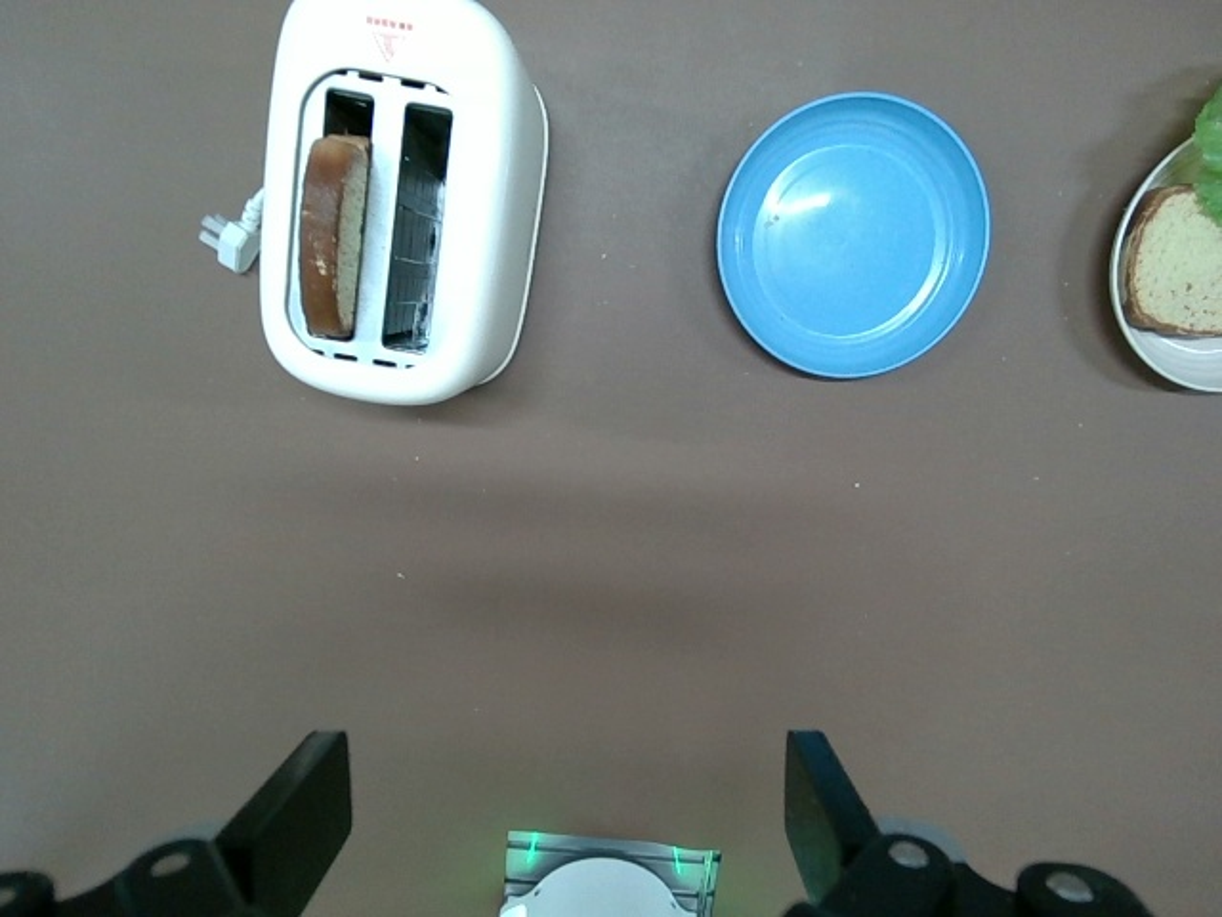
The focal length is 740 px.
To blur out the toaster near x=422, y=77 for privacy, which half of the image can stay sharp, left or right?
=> right
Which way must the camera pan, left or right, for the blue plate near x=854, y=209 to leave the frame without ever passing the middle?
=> left
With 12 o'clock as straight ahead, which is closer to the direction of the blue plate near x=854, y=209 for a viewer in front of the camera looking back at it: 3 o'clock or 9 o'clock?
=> 9 o'clock
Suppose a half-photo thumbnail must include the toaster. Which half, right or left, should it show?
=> left
